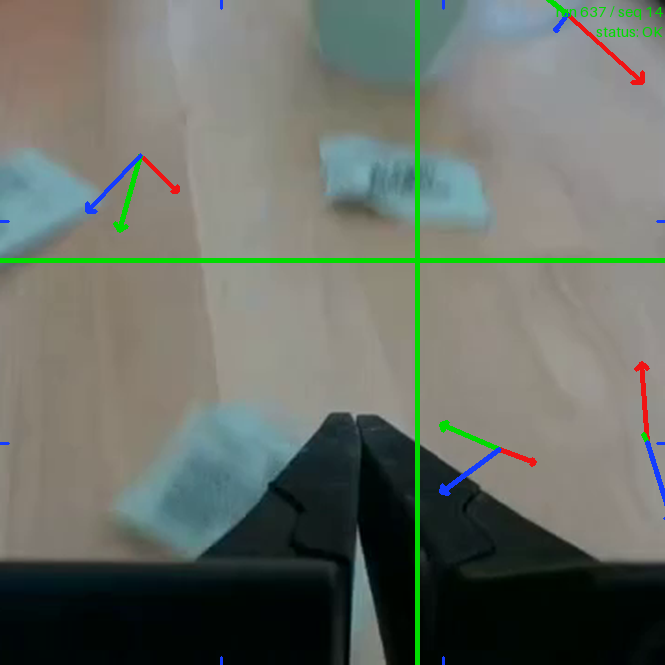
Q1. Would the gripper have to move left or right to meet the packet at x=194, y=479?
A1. left

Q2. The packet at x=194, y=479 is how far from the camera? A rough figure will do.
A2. 5in

